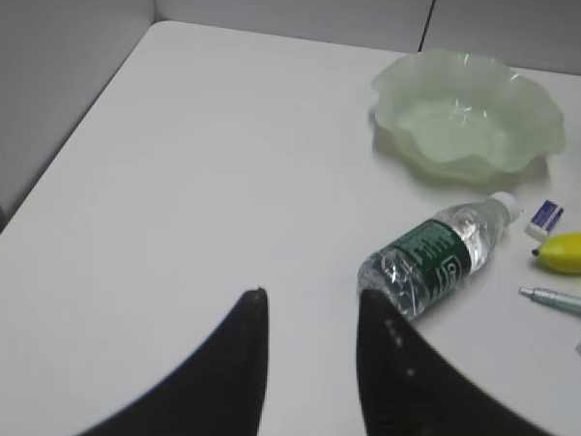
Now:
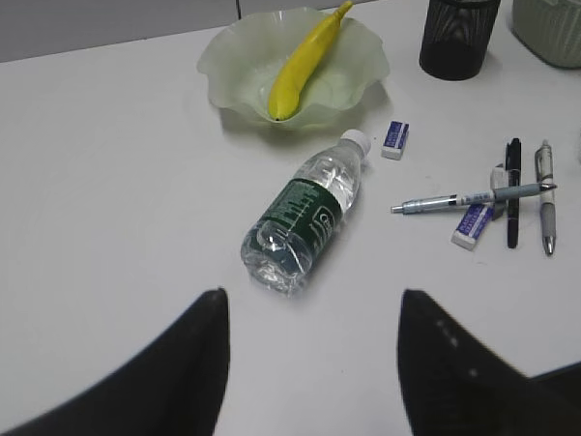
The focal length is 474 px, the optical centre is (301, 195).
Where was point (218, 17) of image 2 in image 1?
[402, 44]
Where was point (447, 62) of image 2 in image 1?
out of view
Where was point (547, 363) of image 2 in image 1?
out of view
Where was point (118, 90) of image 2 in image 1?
[289, 80]
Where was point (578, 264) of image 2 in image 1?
out of view
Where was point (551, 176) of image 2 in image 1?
out of view
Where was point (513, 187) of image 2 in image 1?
out of view
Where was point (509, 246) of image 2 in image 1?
out of view
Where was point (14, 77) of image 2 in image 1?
[208, 41]
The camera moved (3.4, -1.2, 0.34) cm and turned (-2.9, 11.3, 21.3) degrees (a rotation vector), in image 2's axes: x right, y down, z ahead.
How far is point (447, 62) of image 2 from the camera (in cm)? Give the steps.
In image 1: out of view, so can't triangulate
Estimated depth ≈ 57.7 cm
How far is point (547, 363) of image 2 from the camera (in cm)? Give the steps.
In image 1: out of view, so can't triangulate
Estimated depth ≈ 35.7 cm
